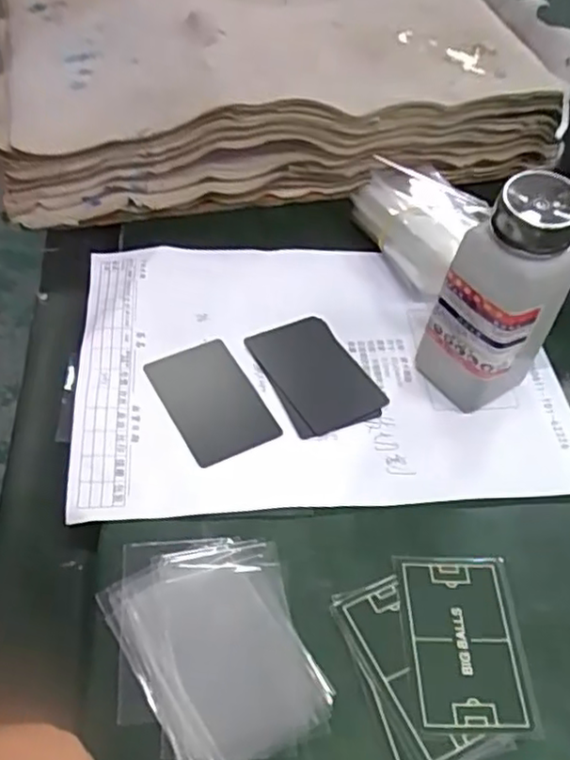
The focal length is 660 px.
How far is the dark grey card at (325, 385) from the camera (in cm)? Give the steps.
Edges: (288, 324), (349, 427)
Actual size ≈ 7.5 cm
Apparent size = √((349 - 288)² + (427 - 324)²) = 120 px
Depth = focal length × actual size / apparent size = 660 × 7.5 / 120 = 41.2 cm
